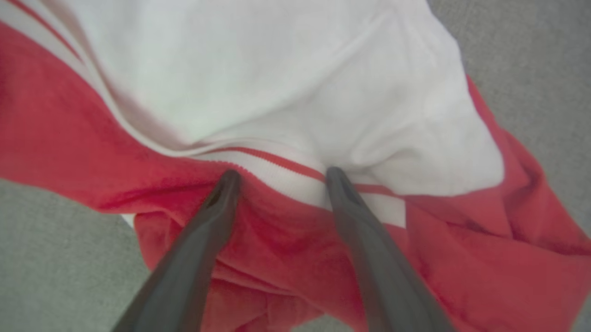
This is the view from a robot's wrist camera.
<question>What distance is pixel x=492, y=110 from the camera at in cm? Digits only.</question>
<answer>10.2</answer>
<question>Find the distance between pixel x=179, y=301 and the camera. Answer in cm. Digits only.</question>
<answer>5.5</answer>
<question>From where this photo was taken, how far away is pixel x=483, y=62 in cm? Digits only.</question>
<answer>10.0</answer>
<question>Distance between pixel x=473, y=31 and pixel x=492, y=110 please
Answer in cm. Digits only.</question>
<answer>3.8</answer>
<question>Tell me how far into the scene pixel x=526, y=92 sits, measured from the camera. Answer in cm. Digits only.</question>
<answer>10.2</answer>
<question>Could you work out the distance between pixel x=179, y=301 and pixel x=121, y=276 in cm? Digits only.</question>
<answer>8.8</answer>
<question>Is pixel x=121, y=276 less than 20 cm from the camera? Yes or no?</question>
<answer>yes</answer>
